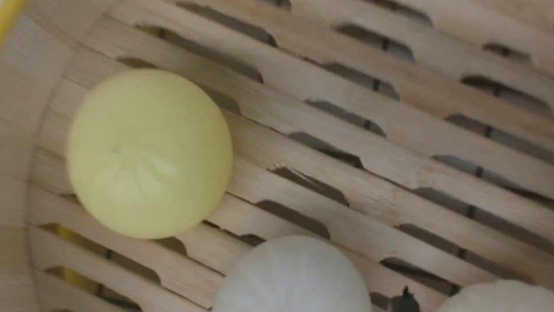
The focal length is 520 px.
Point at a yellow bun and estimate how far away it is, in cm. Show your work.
Pixel: (149, 159)
Edges: (149, 70), (149, 237)
Apparent span = 237 − 70 = 167 px
Physical span ≈ 5.7 cm
Distance from the camera = focal length × physical span ÷ apparent span = 520 × 5.7 ÷ 167 = 17.7 cm
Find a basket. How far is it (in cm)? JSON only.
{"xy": [451, 124], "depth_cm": 19.0}
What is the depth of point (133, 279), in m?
0.20
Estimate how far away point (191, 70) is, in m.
0.20
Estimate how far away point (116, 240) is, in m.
0.20
